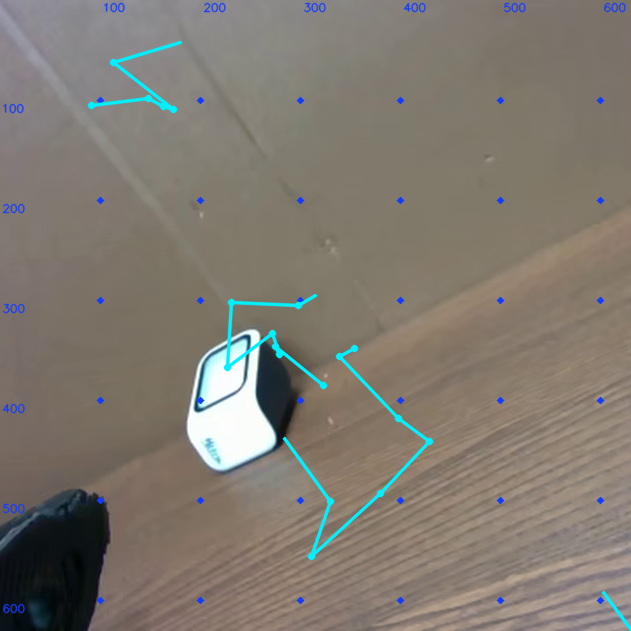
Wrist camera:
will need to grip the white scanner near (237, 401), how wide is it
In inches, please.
Probably around 4.6 inches.

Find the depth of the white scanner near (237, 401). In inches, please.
The camera is 22.1 inches from the white scanner near (237, 401).

